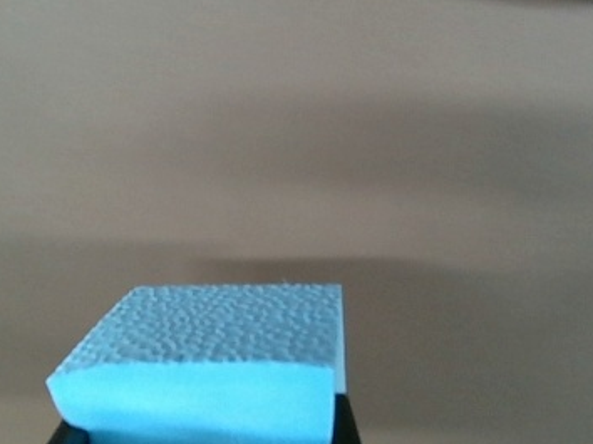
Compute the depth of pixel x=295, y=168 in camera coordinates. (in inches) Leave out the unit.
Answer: 9.0
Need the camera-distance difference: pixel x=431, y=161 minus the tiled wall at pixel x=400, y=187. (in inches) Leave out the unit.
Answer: tiled wall not visible
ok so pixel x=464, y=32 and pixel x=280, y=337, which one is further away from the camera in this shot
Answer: pixel x=464, y=32
